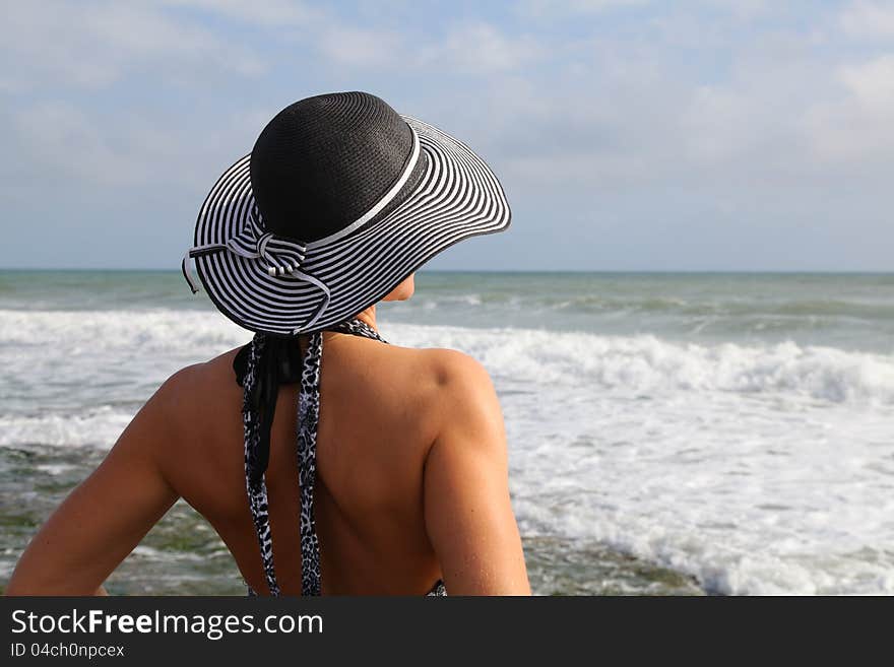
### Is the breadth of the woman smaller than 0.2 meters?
no

